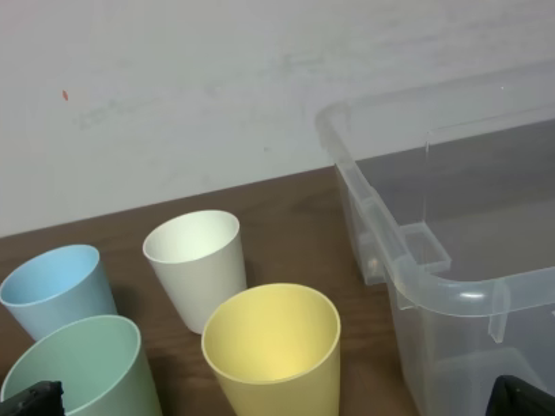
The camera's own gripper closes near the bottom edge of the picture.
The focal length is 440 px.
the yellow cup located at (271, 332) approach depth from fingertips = 158 mm
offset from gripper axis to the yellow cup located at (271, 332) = 3 mm right, 101 mm down
